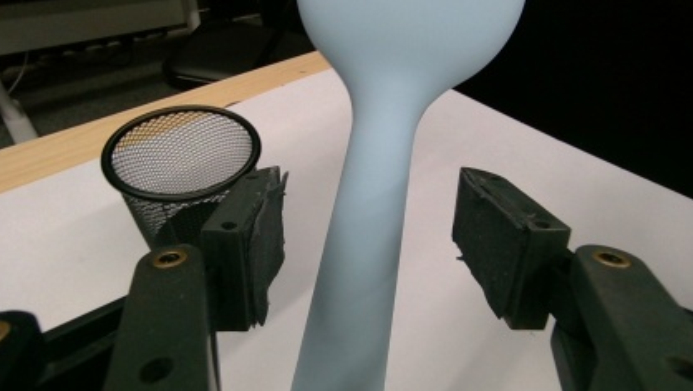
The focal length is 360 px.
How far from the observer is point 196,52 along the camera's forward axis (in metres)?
1.001

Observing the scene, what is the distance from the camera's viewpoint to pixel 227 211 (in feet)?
0.271

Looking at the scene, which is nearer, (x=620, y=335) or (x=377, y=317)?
(x=620, y=335)

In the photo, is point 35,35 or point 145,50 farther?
point 145,50

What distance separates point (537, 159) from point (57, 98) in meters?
1.816

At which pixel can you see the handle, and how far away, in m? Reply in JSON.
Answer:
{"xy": [365, 246], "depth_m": 0.107}

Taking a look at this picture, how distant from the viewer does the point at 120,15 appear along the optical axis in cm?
140.5

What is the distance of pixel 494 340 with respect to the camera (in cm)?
25.4

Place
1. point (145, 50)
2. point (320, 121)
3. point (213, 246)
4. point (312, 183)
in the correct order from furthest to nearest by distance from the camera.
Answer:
point (145, 50), point (320, 121), point (312, 183), point (213, 246)

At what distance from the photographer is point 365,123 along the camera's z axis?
11.1 centimetres

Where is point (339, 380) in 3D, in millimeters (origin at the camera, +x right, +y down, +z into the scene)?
(-2, 54, 104)

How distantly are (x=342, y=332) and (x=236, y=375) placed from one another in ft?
0.494

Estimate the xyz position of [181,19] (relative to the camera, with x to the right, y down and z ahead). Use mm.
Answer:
(-728, -779, 1577)

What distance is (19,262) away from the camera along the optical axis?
0.258 m

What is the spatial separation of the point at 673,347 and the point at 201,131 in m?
0.264

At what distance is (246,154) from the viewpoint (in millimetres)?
247

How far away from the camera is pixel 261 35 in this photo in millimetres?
1115

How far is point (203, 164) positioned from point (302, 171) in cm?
10.6
